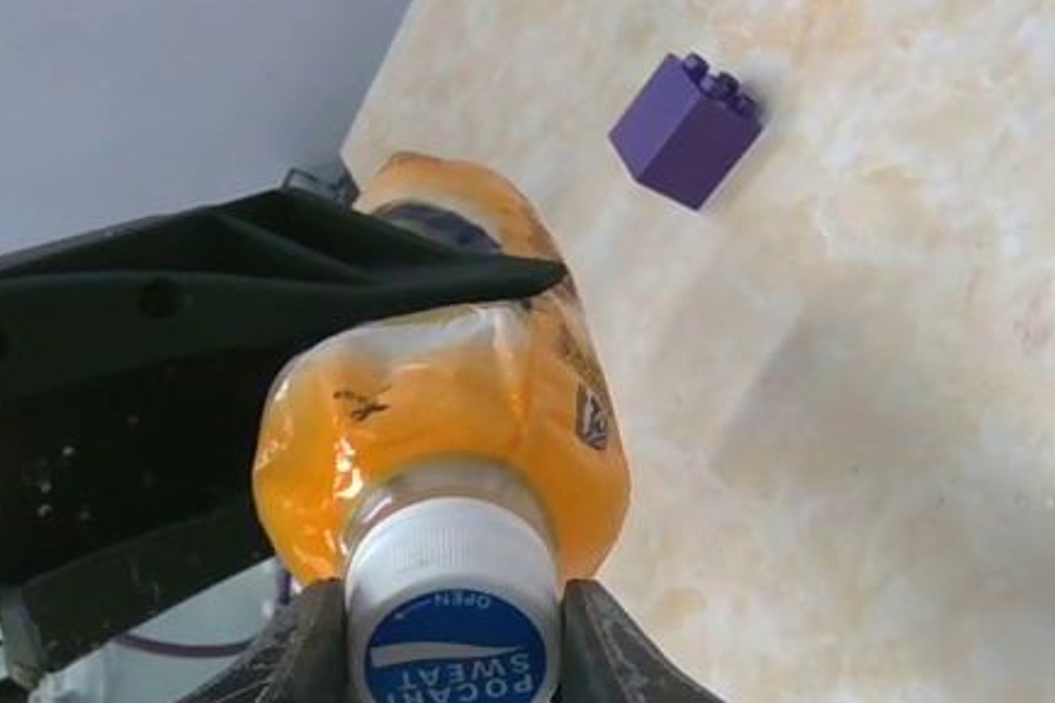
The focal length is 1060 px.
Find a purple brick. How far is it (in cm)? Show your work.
Pixel: (686, 127)
Endpoints: (645, 185), (728, 75)
Size in pixels = √((728 − 645)² + (185 − 75)²) = 138 px
Actual size ≈ 4.7 cm
Distance from the camera = focal length × actual size ÷ size in pixels = 1060 × 4.7 ÷ 138 = 36.1 cm
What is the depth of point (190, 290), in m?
0.200
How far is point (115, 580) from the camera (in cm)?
20.9
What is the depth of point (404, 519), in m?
0.147
